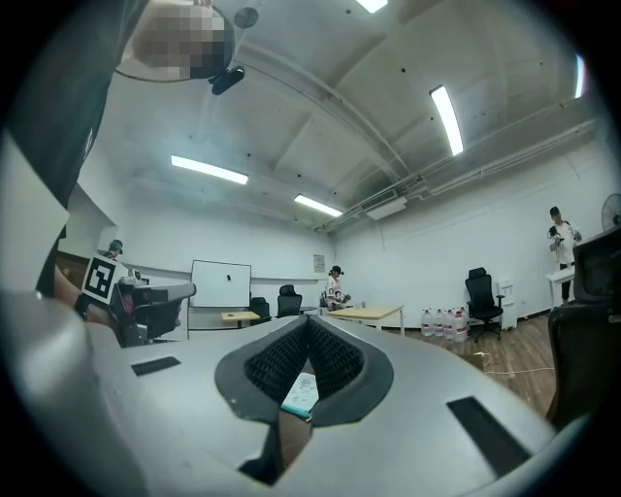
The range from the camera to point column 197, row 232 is 2.83 m.
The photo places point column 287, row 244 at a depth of 4.19 m.
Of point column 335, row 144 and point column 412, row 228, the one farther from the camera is point column 412, row 228.
